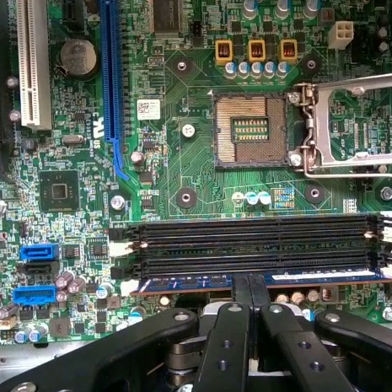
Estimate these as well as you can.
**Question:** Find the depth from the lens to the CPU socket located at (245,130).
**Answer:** about 19.0cm

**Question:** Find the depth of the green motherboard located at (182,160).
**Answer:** about 19.2cm

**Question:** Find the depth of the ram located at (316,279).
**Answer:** about 17.0cm

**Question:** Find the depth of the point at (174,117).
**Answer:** about 19.2cm

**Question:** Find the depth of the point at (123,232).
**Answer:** about 17.6cm

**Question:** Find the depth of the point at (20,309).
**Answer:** about 19.7cm

